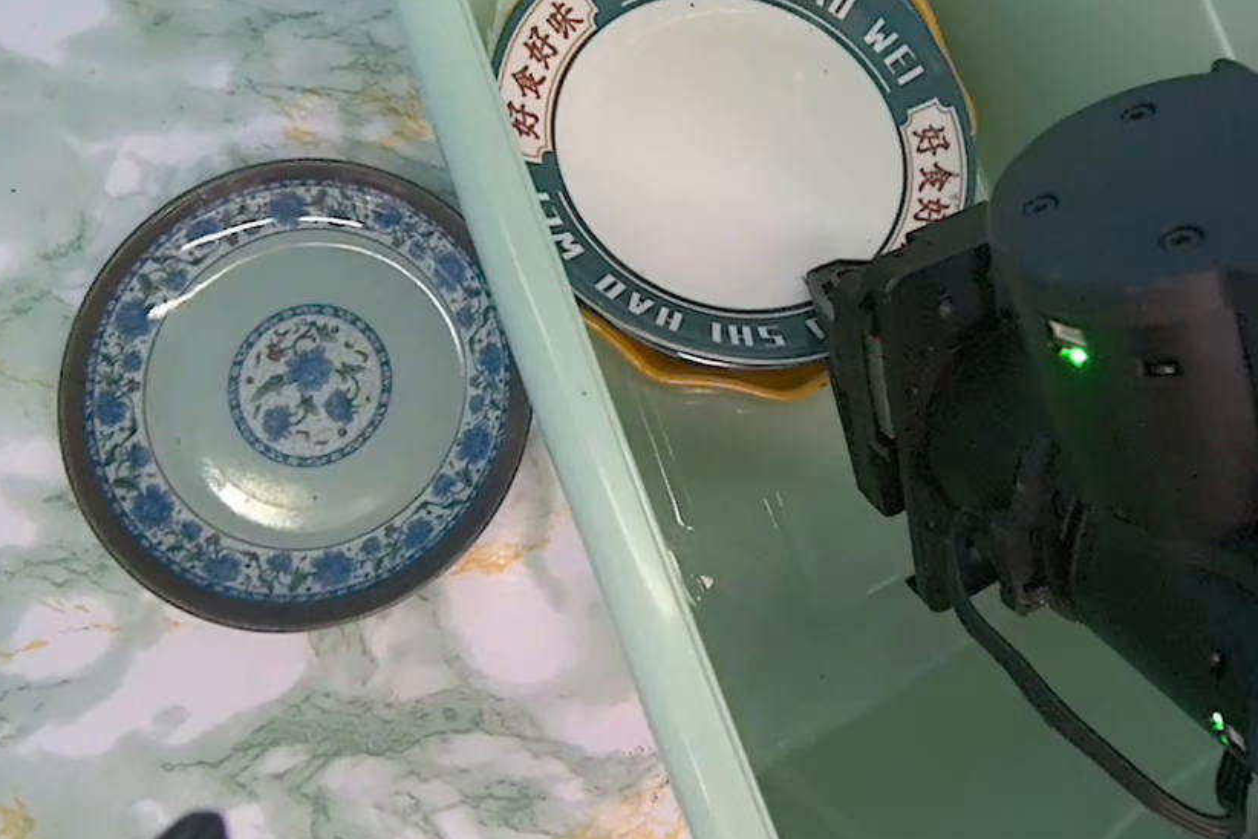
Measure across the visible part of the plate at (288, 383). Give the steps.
True size ≈ 15.2 cm
Edge pixels: (211, 181), (356, 616)
Size in the image = √((356 − 211)² + (616 − 181)²) = 459 px
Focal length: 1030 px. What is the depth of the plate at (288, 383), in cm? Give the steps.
Depth = focal length × true size / size in the image = 1030 × 15.2 / 459 = 34.1 cm
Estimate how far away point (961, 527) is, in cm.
23.9
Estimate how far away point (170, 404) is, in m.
0.356
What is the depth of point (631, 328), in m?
0.373
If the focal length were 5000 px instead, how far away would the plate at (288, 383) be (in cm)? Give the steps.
Depth = focal length × true size / size in the image = 5000 × 15.2 / 459 = 165.6 cm
